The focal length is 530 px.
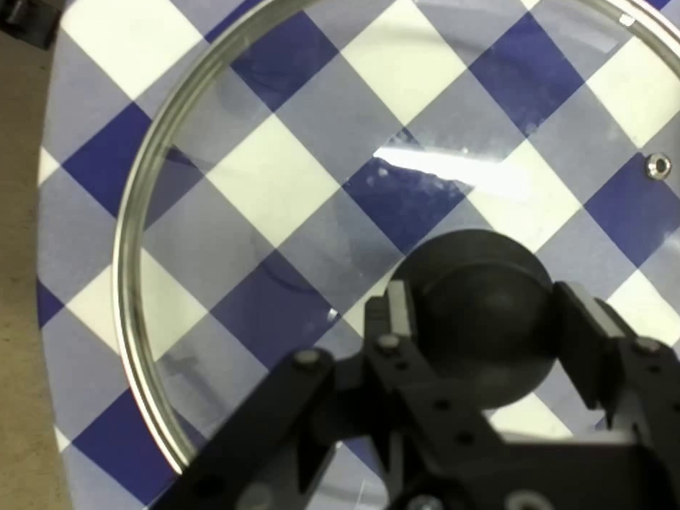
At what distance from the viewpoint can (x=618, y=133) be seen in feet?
0.84

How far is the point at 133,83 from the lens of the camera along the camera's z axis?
242 millimetres

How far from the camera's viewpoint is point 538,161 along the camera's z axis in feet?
0.83

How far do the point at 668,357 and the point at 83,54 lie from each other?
250mm

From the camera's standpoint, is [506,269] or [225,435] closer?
[225,435]

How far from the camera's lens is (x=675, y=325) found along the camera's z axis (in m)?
0.27

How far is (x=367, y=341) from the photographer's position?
0.13 meters

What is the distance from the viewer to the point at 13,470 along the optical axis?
1.19 metres

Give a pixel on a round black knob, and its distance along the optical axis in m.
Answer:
(485,338), 0.154 m

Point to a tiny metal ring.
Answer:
(658,166)

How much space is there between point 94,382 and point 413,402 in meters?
0.20

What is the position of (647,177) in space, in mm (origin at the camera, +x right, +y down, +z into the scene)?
(157, -40, 259)

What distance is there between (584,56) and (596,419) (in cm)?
18.6

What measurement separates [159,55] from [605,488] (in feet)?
0.78

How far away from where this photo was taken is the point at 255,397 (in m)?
0.11

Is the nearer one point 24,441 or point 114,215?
point 114,215

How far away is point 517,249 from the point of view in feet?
0.55

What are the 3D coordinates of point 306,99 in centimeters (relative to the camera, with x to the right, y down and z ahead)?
(-1.5, -7.1, 24.4)

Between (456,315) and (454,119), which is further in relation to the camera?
(454,119)
